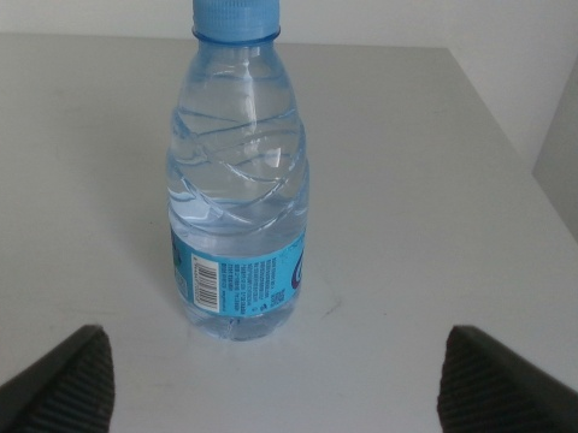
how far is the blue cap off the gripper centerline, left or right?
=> 15 mm to the left
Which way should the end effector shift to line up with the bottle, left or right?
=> left
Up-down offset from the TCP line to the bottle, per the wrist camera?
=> 15 mm up
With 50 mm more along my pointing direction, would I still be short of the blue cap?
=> yep
